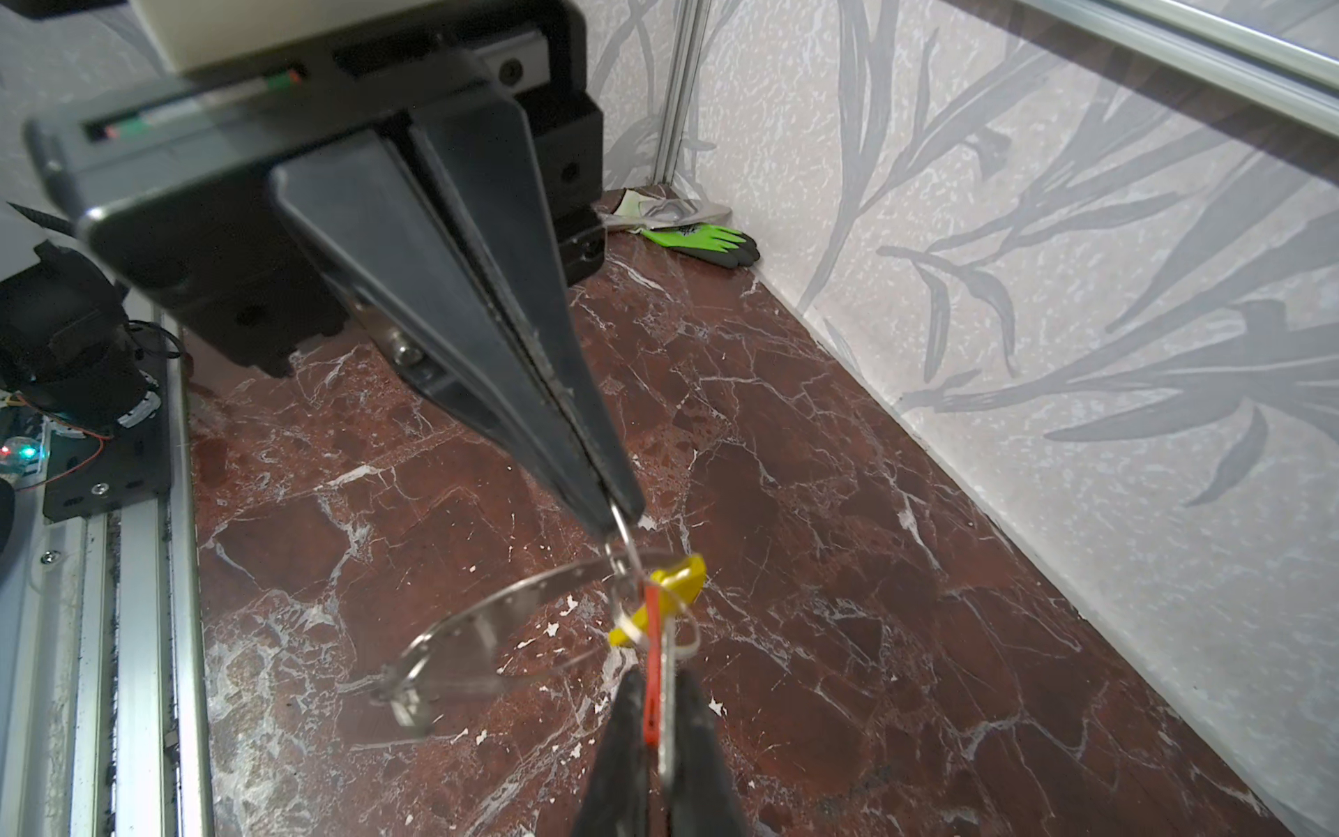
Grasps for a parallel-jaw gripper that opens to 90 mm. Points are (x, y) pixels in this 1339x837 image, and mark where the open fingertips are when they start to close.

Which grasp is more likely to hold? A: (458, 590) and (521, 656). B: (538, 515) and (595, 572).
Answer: A

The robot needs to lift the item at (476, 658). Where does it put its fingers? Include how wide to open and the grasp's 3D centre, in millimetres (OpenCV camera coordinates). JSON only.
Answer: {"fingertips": [[452, 604], [511, 653]], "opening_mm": 60, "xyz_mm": [-134, 151, 369]}

